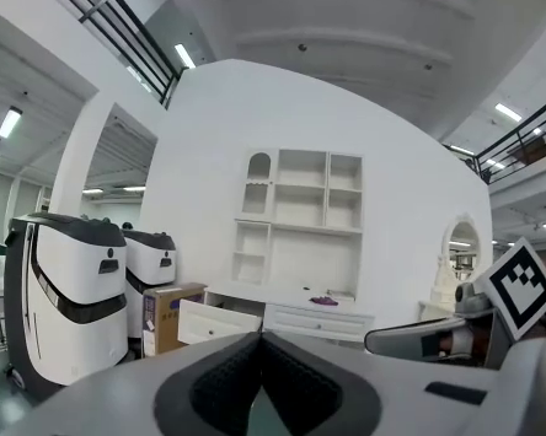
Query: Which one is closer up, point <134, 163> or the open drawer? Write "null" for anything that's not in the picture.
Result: open drawer
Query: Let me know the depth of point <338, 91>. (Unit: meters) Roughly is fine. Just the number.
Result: 1.9
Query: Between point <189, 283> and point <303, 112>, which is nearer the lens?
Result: point <189, 283>
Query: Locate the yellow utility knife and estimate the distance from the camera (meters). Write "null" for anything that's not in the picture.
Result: null
